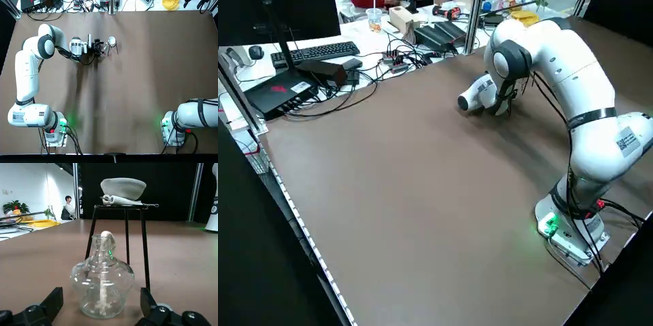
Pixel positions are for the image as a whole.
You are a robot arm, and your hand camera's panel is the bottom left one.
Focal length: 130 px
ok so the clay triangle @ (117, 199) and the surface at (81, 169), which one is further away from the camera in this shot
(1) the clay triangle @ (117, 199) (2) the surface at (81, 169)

2

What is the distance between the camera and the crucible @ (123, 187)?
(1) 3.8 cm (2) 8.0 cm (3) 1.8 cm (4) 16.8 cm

4

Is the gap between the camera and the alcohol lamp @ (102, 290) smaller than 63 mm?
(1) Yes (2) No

2

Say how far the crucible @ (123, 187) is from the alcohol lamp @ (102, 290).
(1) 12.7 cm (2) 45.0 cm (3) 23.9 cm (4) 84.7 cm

1

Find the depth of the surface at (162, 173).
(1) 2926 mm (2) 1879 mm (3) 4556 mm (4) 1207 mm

4

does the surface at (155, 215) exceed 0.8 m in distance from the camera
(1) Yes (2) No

1

